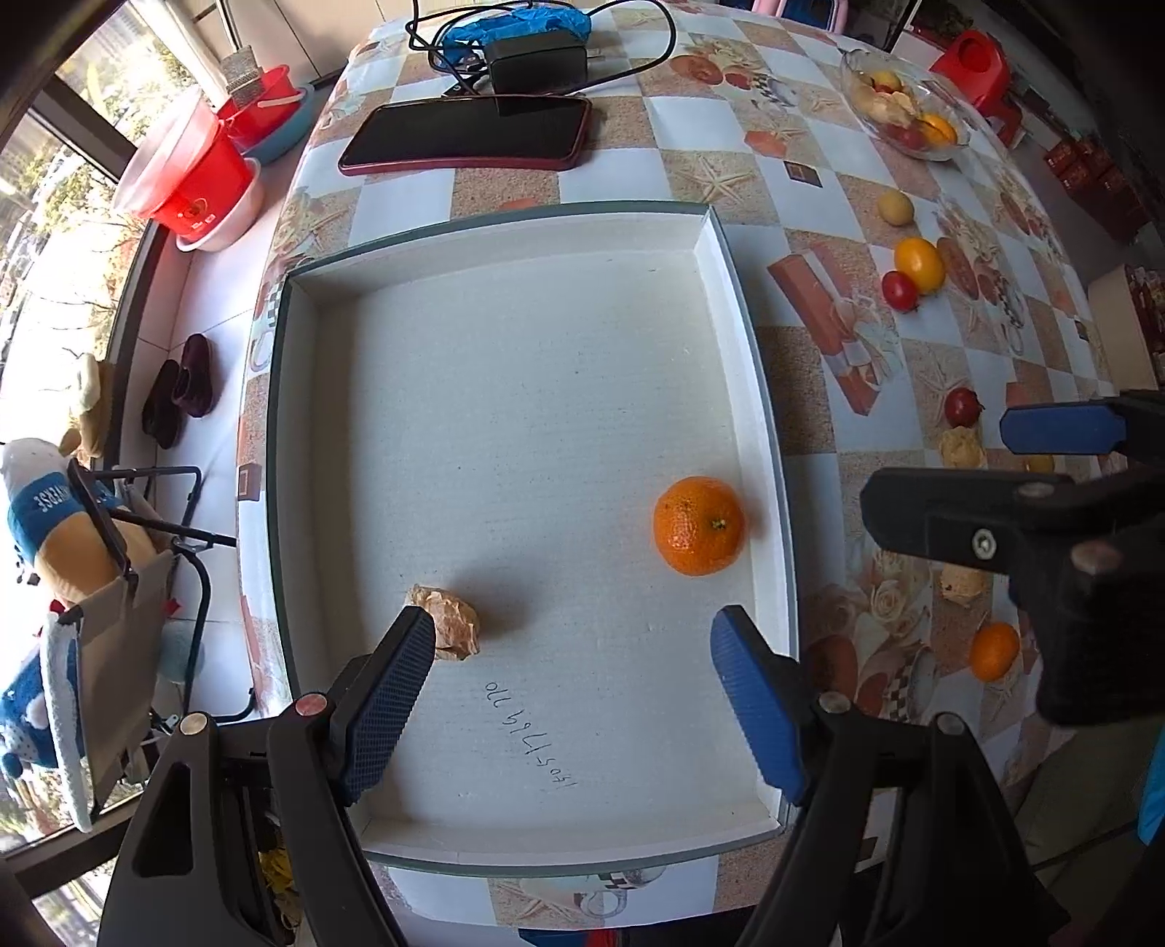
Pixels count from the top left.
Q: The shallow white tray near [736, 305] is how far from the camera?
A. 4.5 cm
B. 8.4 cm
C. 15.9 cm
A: C. 15.9 cm
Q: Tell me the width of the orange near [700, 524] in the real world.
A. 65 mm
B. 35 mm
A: B. 35 mm
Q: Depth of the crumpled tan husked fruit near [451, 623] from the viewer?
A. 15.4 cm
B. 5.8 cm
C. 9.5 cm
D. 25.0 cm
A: A. 15.4 cm
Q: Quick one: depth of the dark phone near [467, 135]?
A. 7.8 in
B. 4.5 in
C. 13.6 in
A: A. 7.8 in
